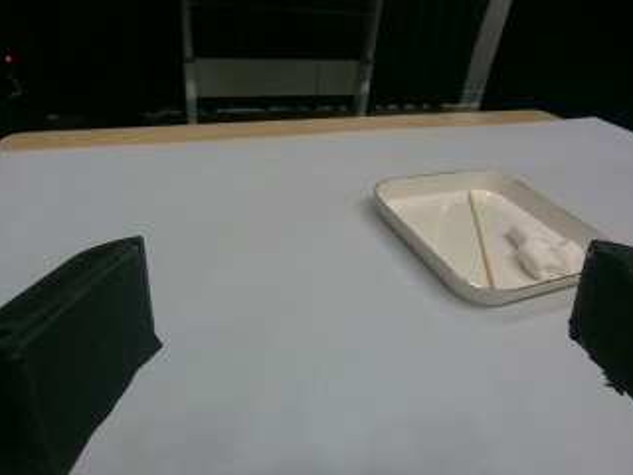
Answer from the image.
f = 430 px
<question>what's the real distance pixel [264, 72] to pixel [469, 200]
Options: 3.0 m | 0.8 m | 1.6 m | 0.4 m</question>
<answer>1.6 m</answer>
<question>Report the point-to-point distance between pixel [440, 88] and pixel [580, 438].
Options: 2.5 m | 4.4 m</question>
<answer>2.5 m</answer>
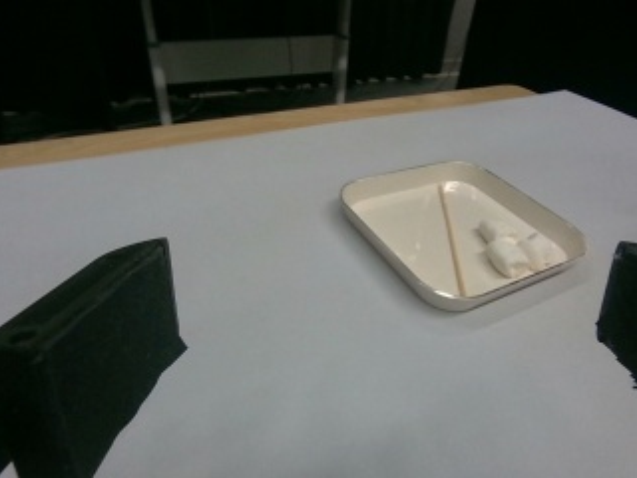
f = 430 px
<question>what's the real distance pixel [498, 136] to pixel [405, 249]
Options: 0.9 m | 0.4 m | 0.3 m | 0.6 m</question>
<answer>0.3 m</answer>
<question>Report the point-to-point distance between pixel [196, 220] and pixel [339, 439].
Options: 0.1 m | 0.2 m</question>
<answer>0.2 m</answer>
